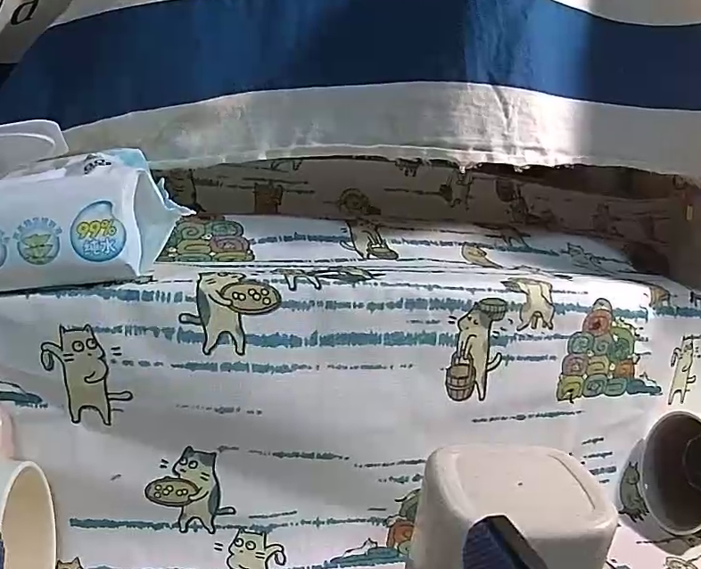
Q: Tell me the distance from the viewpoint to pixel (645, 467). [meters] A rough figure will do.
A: 0.35 metres
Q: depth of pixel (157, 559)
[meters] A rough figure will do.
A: 0.25 metres
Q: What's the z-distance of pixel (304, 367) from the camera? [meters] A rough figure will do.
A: 0.26 metres
